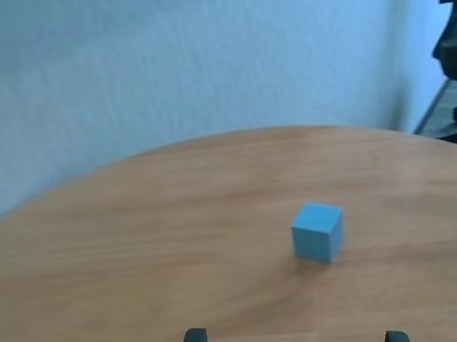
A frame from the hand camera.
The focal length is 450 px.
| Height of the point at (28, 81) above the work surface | 103mm |
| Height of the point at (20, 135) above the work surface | 60mm |
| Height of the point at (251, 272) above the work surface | 0mm |
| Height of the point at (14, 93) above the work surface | 99mm |
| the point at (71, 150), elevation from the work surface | 19mm |
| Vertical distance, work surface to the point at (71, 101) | 66mm |
